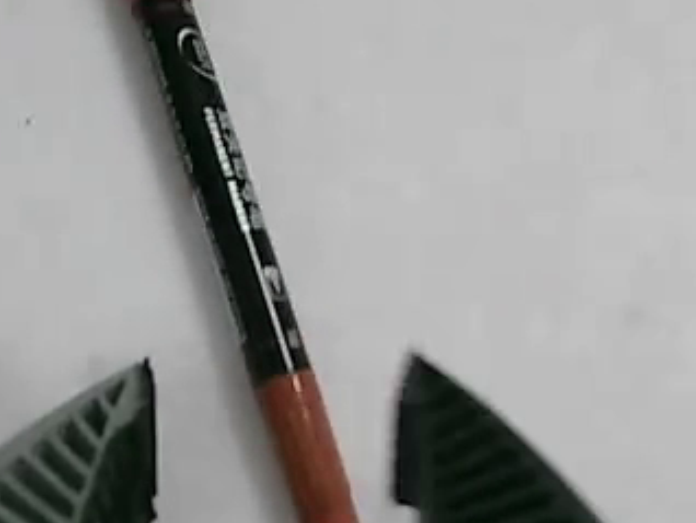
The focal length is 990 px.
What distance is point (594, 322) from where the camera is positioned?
190 mm

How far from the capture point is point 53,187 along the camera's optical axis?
0.193m

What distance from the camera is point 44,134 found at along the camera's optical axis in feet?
0.647

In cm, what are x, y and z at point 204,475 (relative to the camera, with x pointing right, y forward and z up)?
(-2.5, 17.4, -3.8)

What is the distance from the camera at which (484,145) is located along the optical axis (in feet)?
0.664

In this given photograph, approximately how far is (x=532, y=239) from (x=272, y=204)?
0.050 m

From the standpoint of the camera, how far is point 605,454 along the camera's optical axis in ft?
0.594

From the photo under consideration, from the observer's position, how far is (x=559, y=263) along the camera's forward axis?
19.4 cm

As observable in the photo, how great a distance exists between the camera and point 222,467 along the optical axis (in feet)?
0.573

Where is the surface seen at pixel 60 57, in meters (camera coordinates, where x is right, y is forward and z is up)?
(-0.061, 0.204, 0.044)

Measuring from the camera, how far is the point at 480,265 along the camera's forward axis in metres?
0.193

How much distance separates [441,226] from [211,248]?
0.045 m

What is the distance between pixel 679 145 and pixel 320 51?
74mm

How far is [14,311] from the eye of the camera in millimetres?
183

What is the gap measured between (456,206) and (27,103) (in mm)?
91

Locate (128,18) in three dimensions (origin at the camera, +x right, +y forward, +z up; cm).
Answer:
(-4.8, 20.9, 5.3)

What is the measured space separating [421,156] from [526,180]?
0.021 metres

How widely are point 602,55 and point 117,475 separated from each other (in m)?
0.143
